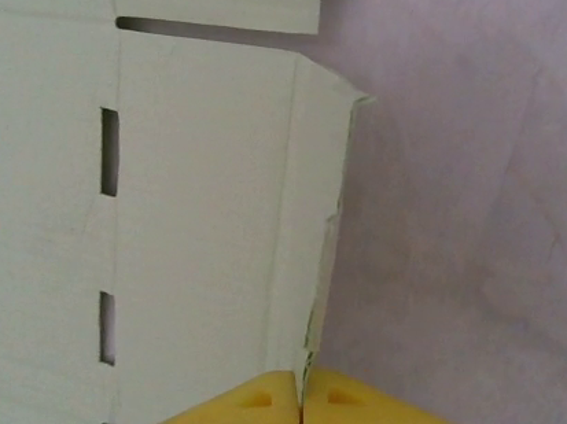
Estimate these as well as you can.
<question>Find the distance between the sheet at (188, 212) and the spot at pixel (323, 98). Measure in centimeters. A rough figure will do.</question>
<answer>4 centimeters</answer>
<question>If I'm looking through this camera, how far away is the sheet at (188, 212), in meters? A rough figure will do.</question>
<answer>0.12 meters</answer>
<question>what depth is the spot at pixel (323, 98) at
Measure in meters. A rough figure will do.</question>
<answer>0.11 meters</answer>
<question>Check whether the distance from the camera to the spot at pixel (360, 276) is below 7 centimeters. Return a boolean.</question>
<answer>false</answer>
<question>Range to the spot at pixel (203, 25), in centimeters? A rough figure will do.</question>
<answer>11 centimeters</answer>
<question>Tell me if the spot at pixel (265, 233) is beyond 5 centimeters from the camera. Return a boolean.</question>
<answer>true</answer>
